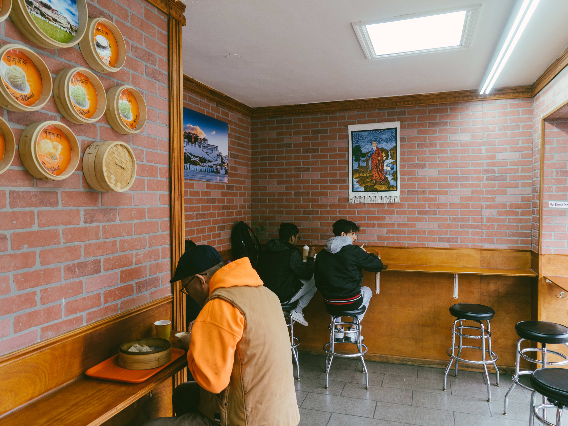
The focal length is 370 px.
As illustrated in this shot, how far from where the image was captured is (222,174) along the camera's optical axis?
3.88 m

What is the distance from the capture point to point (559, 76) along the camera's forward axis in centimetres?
294

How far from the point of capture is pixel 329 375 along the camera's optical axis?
360cm

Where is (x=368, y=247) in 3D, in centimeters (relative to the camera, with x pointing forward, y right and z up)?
(405, 93, -38)

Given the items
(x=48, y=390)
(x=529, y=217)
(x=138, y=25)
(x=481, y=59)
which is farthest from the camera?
(x=529, y=217)

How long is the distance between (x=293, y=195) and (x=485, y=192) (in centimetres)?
201

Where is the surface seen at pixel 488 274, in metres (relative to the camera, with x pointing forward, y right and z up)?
(3.46, 1.90, -0.57)

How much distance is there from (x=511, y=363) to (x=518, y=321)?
41 cm

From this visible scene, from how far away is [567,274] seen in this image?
330 centimetres

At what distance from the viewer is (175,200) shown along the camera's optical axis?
7.12 ft

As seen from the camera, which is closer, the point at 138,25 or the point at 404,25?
the point at 138,25

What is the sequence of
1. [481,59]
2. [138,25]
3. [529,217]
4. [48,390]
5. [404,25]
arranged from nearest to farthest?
1. [48,390]
2. [138,25]
3. [404,25]
4. [481,59]
5. [529,217]

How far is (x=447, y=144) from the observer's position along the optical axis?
3836 millimetres

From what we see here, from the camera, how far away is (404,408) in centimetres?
298

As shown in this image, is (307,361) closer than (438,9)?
No

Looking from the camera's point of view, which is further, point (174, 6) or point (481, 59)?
point (481, 59)

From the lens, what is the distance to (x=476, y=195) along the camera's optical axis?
12.3ft

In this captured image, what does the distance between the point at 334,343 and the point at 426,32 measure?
2.79 m

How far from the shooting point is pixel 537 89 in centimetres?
341

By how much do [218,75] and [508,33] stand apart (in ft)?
7.23

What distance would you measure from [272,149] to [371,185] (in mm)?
1257

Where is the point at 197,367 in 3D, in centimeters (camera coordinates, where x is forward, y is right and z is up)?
(144, -34, -60)

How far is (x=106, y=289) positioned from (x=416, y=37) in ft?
8.13
